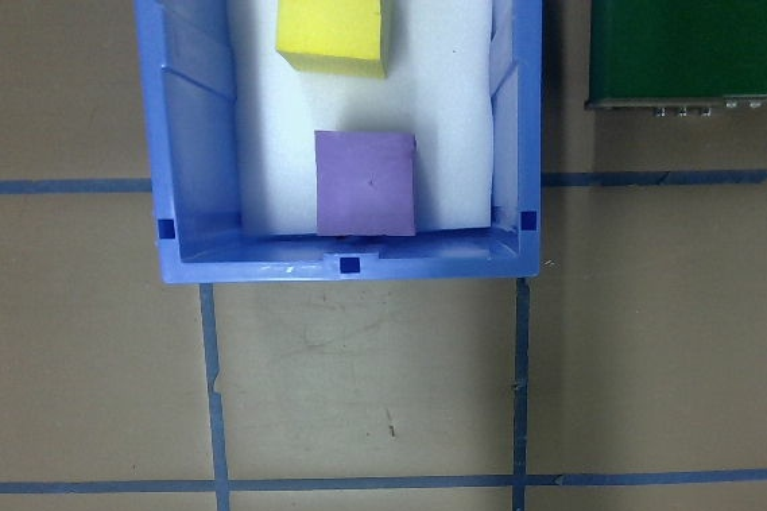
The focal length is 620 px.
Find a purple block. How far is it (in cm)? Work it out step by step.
Position in the image: (365, 181)
Opposite edges: (365, 132), (365, 235)
Size in the image = 235 − 132 = 103 px
True size ≈ 6.3 cm
Distance from the camera = focal length × true size ÷ size in the image = 620 × 6.3 ÷ 103 = 37.9 cm
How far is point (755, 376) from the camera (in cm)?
49.2
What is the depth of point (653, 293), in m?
0.477
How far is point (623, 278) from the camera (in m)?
0.475
